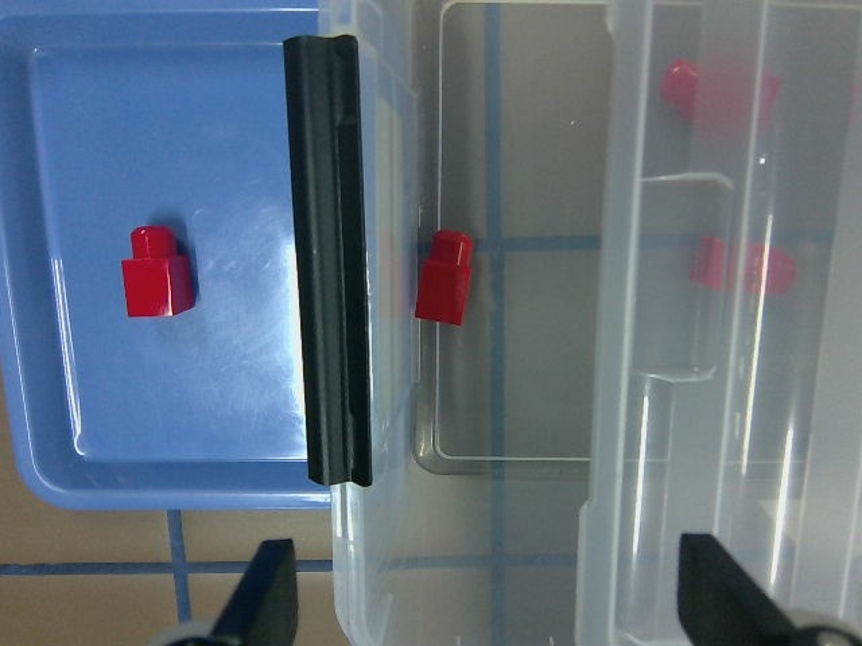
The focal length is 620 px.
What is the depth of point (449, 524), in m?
0.455
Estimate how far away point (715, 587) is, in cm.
12.4
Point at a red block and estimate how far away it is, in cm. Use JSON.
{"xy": [156, 276], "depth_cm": 39.4}
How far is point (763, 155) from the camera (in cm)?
40.4
